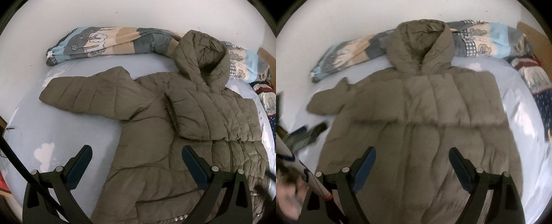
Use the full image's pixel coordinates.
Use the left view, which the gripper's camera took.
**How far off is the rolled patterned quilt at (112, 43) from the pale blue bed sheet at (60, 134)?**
about 0.491 m

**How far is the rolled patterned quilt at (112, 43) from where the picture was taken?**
about 0.454 m

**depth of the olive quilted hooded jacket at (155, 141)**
about 0.182 m

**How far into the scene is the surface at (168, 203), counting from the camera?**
about 0.117 m

